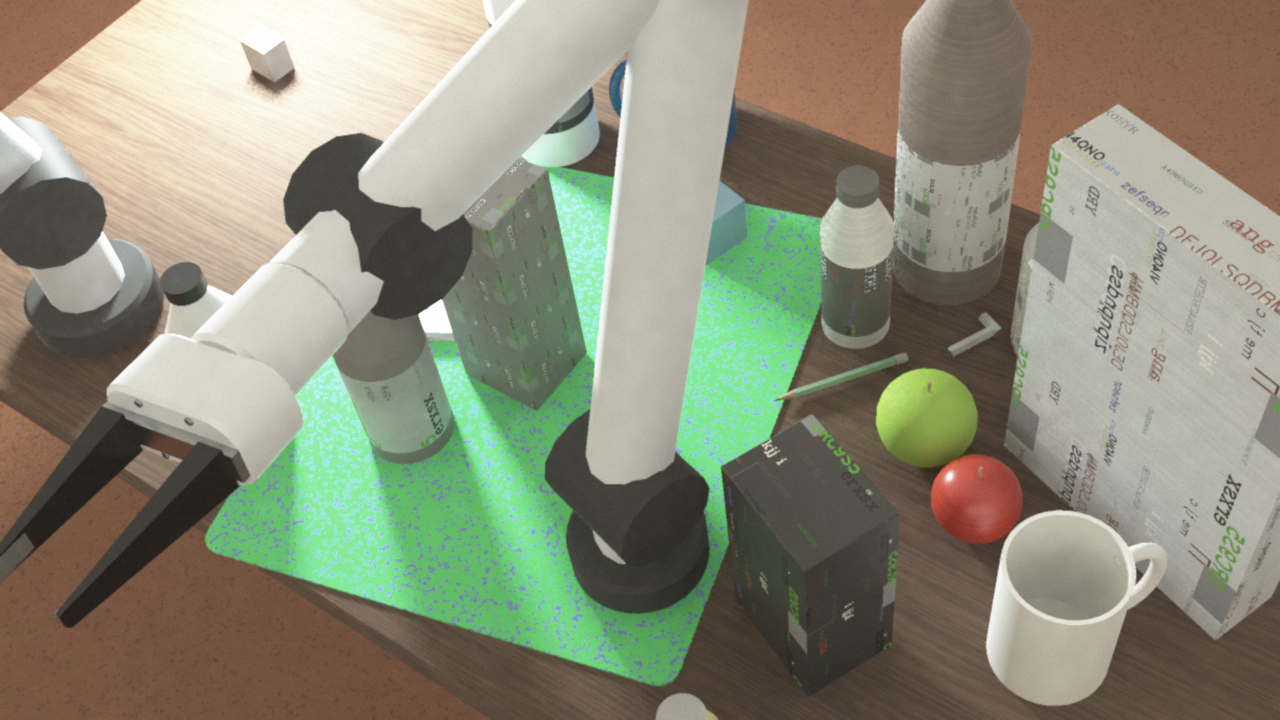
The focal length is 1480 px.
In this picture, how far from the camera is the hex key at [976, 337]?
Close to 45.0 in.

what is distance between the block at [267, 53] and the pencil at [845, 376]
Just about 25.8 in.

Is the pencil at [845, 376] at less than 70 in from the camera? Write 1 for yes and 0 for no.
1

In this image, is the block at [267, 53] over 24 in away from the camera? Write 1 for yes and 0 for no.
1

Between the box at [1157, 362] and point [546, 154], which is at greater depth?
Point [546, 154] is further away.

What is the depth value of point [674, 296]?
33.2 in or so.

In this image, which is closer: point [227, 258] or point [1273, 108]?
I'd say point [227, 258].

